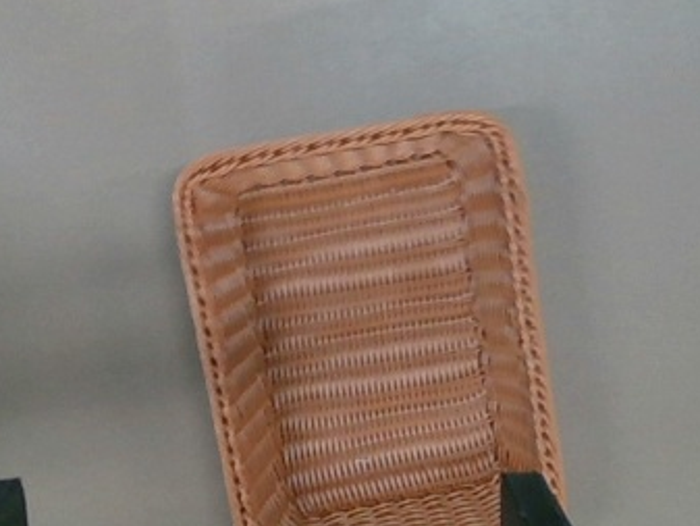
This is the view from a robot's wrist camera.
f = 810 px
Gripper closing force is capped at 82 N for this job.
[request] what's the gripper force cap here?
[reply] 82 N
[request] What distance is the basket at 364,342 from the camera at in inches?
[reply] Around 25.1 in
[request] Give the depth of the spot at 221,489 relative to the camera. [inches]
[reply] Around 26.4 in
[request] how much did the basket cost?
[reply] Can't tell from a photo.
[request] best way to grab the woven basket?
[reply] Pinch one side wall at the braided rim and lift slowly so it doesn't tip.
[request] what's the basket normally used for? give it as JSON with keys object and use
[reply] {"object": "basket", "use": "holding or carrying small items such as bread or fruit"}
